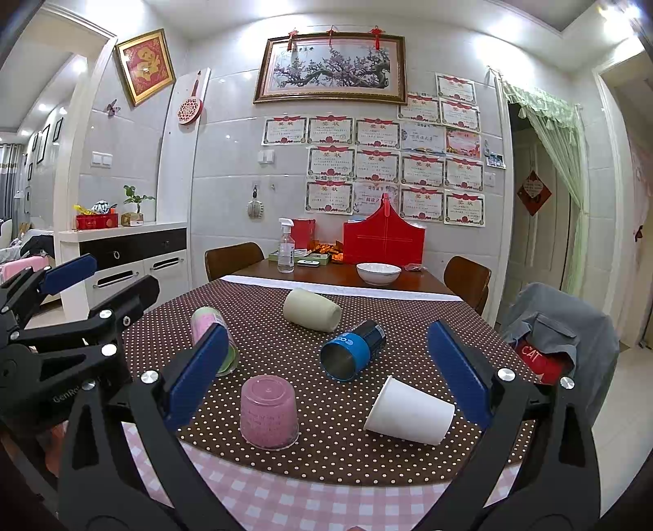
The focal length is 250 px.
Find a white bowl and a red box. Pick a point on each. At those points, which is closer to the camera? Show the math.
White bowl: at (372, 273), depth ≈ 87.6 cm
Red box: at (384, 238), depth ≈ 122.9 cm
Depths: 87.6 < 122.9
Answer: white bowl
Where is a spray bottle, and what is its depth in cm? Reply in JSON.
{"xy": [286, 244], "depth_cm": 101.2}
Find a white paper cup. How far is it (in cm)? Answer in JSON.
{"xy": [402, 411], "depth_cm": 21.6}
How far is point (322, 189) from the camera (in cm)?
144.3
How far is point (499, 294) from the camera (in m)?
1.380
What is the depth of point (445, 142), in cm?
130.2
